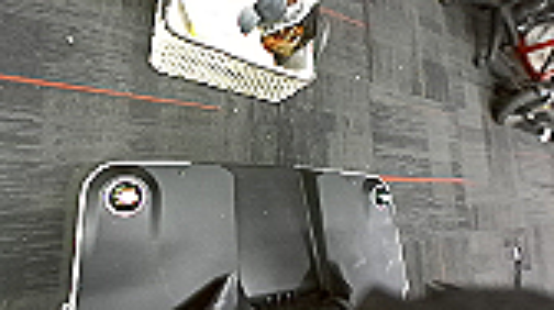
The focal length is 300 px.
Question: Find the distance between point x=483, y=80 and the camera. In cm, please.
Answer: 169.9 cm

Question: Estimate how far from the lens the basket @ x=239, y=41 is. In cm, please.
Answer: 72.8 cm

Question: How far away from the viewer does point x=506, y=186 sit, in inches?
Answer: 65.5 in

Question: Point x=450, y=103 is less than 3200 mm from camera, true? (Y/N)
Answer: Y

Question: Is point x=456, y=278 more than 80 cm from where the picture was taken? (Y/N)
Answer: Y

